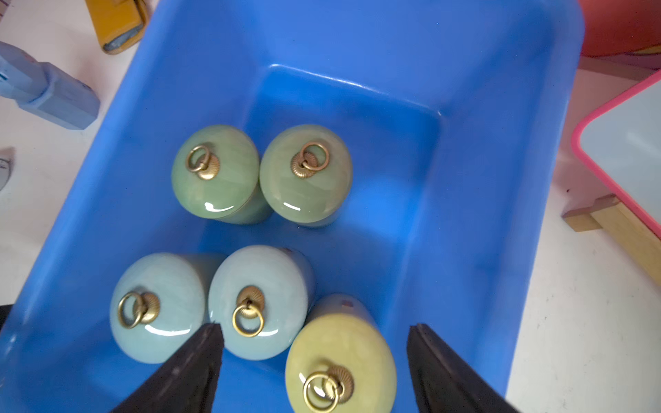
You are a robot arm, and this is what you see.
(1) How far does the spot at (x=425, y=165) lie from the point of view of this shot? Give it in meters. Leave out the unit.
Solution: 0.27
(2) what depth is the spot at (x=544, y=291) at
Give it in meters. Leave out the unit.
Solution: 0.25
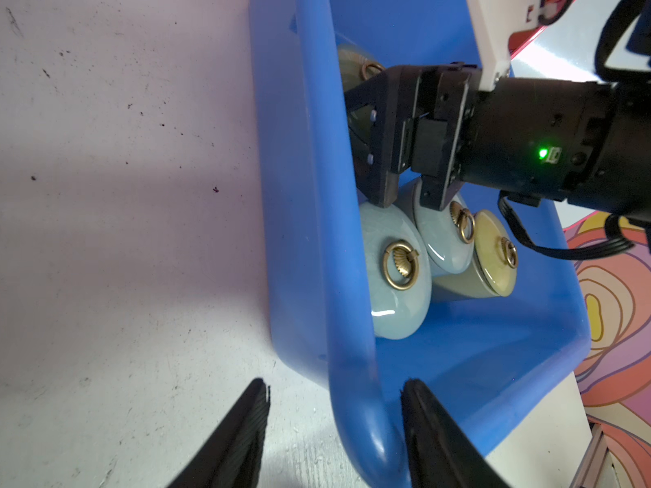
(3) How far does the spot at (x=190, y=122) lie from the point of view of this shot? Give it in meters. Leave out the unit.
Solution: 0.20
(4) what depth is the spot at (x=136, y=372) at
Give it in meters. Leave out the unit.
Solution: 0.15
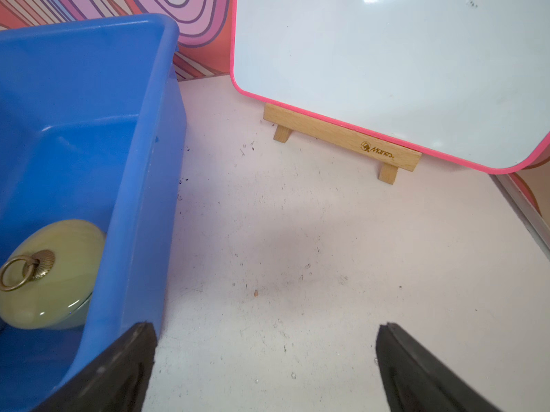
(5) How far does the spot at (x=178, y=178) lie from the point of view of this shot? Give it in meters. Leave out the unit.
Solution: 0.32
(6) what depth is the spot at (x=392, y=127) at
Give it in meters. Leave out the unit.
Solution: 0.27
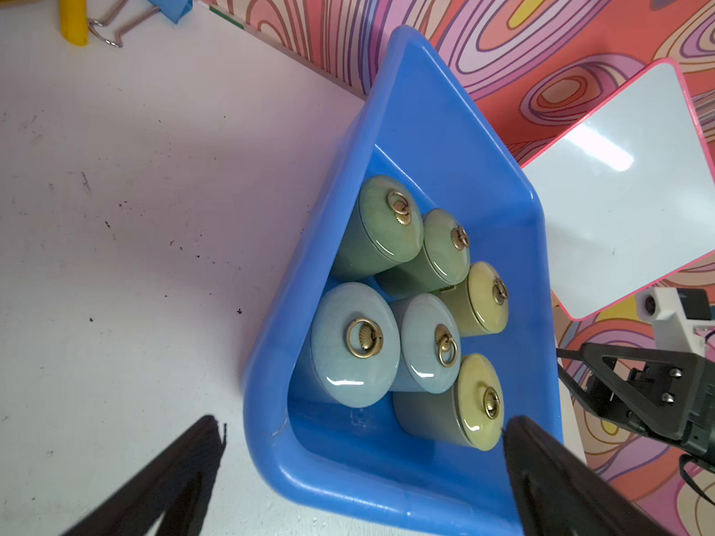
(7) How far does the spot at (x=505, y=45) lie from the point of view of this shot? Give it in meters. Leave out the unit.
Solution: 0.43
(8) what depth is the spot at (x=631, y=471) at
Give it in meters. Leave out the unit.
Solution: 0.61
